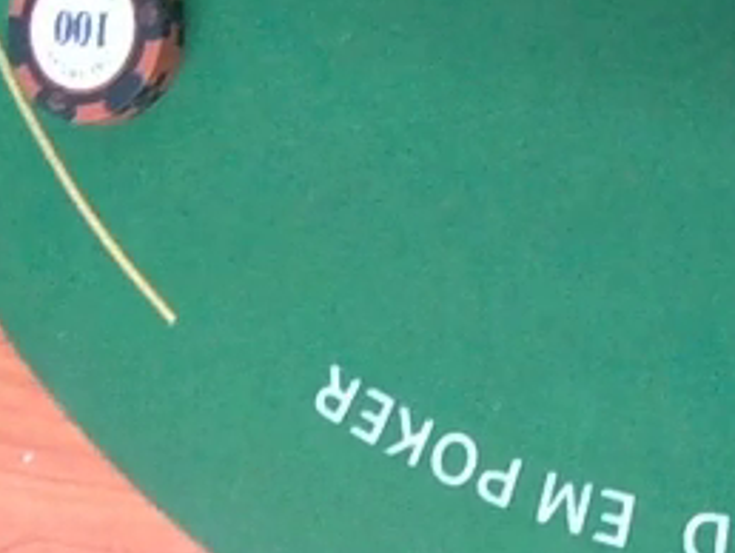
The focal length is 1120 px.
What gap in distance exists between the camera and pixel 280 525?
24.5 centimetres

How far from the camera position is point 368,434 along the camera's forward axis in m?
0.234

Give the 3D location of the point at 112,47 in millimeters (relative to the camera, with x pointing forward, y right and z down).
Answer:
(247, -53, -48)

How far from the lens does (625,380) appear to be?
0.209 m

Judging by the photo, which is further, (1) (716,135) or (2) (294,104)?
(2) (294,104)

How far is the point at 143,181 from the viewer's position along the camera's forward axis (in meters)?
0.257

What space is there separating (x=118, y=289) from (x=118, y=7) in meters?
0.061

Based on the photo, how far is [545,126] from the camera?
0.705 feet

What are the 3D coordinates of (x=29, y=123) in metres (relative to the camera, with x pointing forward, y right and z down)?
(0.270, -0.075, -0.035)

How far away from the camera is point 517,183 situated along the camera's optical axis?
0.218 m

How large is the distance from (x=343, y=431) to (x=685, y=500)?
7.3cm

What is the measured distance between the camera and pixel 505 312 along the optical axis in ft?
0.721

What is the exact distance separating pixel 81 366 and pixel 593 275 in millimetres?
122

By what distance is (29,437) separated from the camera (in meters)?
0.277

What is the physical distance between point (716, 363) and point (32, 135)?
0.163 m

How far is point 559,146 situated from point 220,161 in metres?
0.076

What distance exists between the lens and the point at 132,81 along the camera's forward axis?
0.806ft

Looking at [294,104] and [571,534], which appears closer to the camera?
[571,534]

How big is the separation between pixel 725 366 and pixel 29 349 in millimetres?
160

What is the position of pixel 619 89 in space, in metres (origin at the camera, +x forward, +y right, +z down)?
(0.208, 0.048, -0.036)
